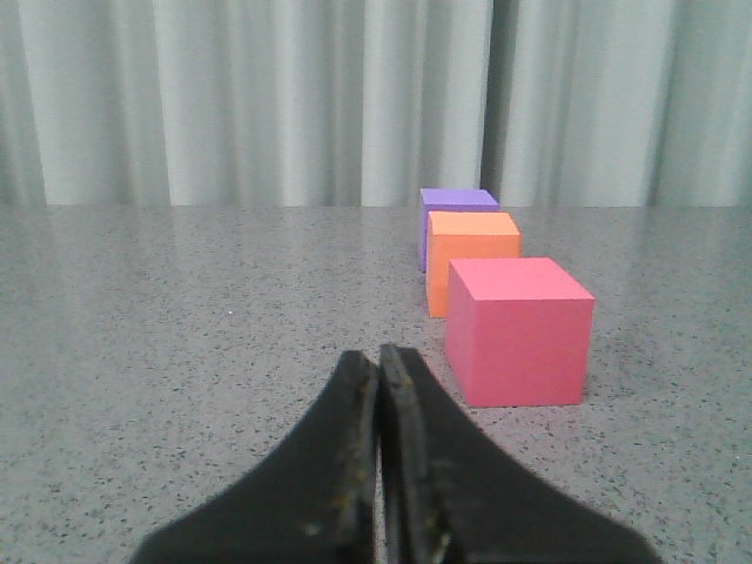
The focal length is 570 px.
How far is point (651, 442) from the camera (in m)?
0.275
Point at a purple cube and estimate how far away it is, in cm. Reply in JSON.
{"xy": [435, 199], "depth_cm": 48.9}
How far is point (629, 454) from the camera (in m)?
0.266
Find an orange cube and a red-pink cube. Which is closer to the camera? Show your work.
Orange cube: at (458, 234), depth ≈ 38.6 cm
Red-pink cube: at (521, 314), depth ≈ 28.5 cm
Compare the depths: 28.5 < 38.6
Closer: red-pink cube
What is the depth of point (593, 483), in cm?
24.7
